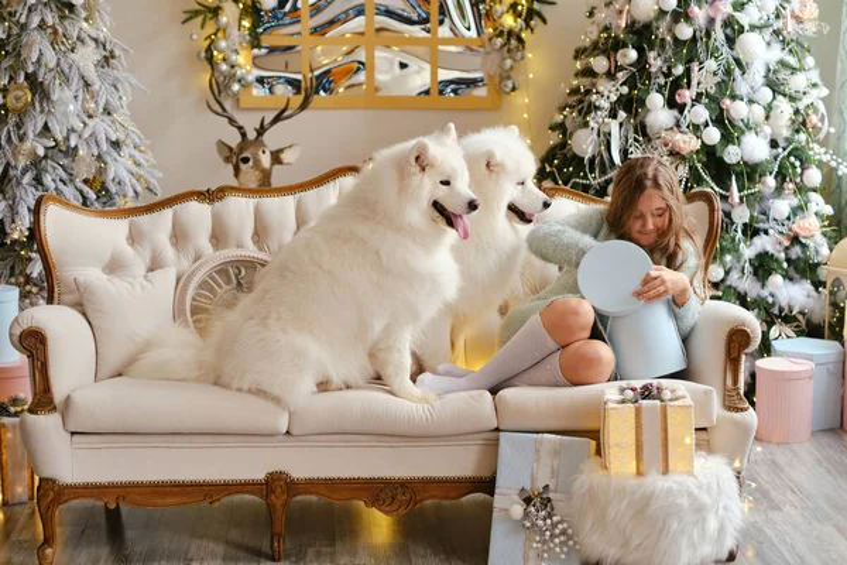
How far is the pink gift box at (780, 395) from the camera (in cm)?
401.6
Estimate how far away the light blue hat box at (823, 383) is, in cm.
421.1
